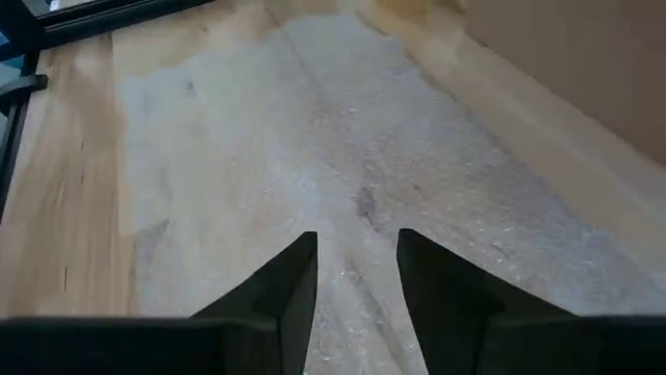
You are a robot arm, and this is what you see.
Input: Looking from the camera, how much further away is the point at (205, 73) than the point at (110, 171)?
(a) 7.2 inches (b) 1.5 inches (c) 3.3 inches
Output: c
Input: Looking from the camera, how much further away is the point at (129, 16) than the point at (657, 131)?
(a) 9.1 inches (b) 17.0 inches
Output: a
Input: Looking from the camera, how much further away is the point at (330, 302) than the point at (440, 274)?
(a) 10.6 inches (b) 5.5 inches
Output: b
Input: Tell me the distance from the viewpoint to the point at (28, 55).
(a) 11.9 inches (b) 5.4 inches (c) 17.7 inches (d) 8.1 inches
Output: c
Input: how far is the point at (28, 55) from the point at (440, 274) in real life
(a) 23.8 inches (b) 38.9 inches
Output: a
